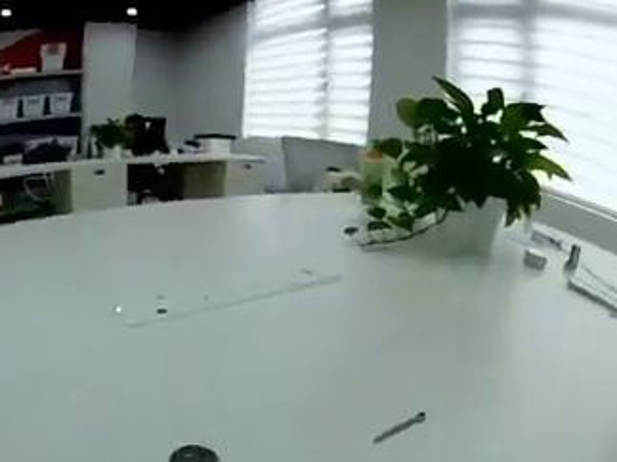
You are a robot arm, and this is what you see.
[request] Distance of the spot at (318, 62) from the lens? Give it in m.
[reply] Looks like 3.443m.
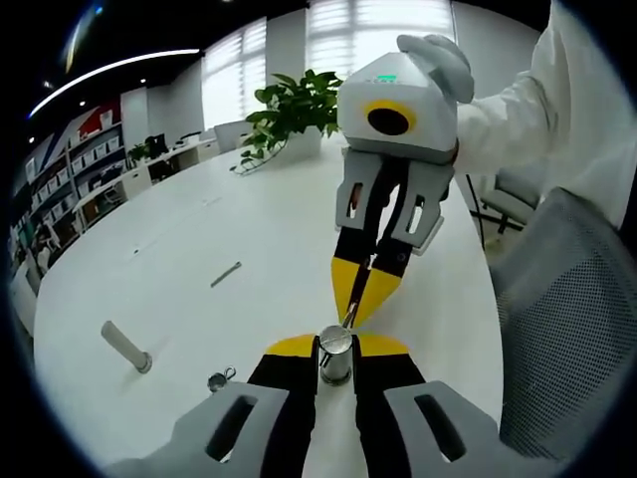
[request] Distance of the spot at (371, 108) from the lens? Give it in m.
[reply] Looks like 0.092m.
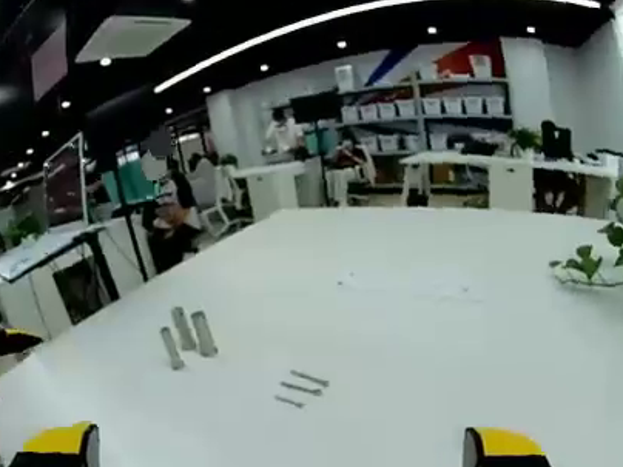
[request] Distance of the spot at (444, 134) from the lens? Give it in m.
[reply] Looks like 4.401m.
